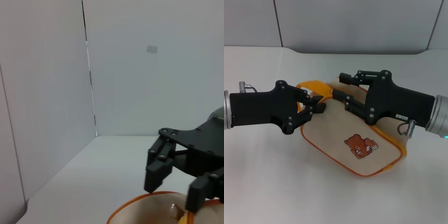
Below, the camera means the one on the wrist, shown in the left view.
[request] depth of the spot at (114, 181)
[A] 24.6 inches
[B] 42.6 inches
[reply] A
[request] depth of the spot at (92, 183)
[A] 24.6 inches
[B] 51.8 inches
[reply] A
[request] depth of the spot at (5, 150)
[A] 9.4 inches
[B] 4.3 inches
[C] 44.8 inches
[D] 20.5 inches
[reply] D
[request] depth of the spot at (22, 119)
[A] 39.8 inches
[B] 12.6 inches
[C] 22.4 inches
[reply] C
